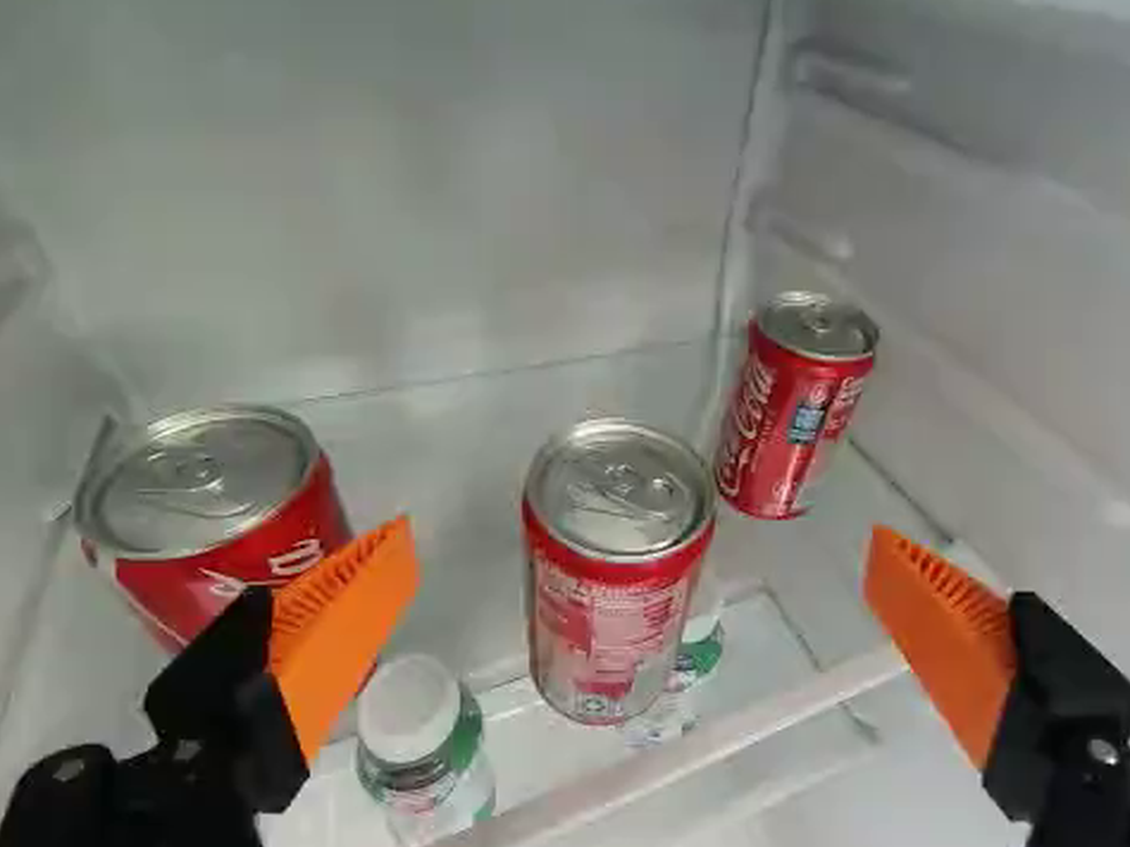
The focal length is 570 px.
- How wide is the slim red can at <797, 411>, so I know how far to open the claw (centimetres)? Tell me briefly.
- The slim red can at <797, 411> measures 5.2cm across.
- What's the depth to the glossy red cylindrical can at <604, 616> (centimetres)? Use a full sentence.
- From the lens, the glossy red cylindrical can at <604, 616> is about 15.7cm away.
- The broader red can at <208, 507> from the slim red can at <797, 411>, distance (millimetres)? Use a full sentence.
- distance from the broader red can at <208, 507> to the slim red can at <797, 411> is roughly 205mm
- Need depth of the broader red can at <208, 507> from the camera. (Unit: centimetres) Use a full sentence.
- In camera coordinates, the broader red can at <208, 507> has a depth of 14.1cm.
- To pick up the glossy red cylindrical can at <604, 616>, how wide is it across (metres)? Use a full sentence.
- Measured across, the glossy red cylindrical can at <604, 616> comes to 0.050m.
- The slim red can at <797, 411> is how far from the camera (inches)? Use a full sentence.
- Seen from the camera, the slim red can at <797, 411> lies at a depth of 9.6in.
